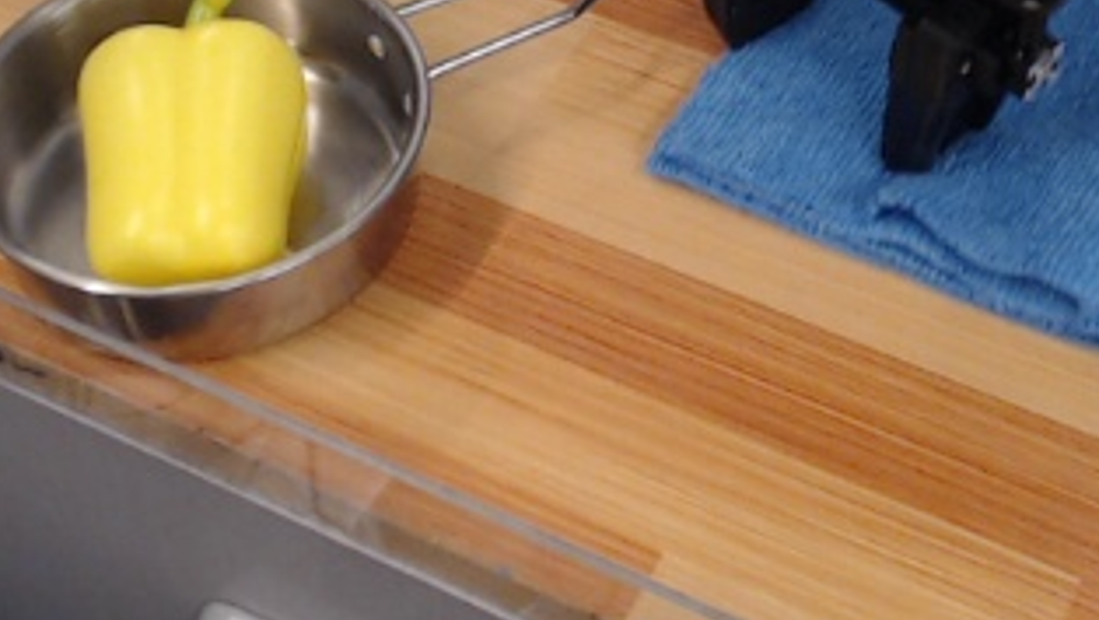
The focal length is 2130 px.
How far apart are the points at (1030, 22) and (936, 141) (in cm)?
4.0
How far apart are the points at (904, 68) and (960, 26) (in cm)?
1.6
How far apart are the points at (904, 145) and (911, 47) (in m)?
0.032
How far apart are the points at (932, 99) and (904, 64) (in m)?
0.009
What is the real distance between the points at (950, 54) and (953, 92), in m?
0.012
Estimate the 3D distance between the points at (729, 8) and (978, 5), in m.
0.076
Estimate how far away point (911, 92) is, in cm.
42.5
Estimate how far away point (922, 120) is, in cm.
42.8
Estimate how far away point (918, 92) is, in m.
0.423
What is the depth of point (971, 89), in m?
0.422
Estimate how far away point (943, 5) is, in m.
0.415
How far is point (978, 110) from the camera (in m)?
0.453
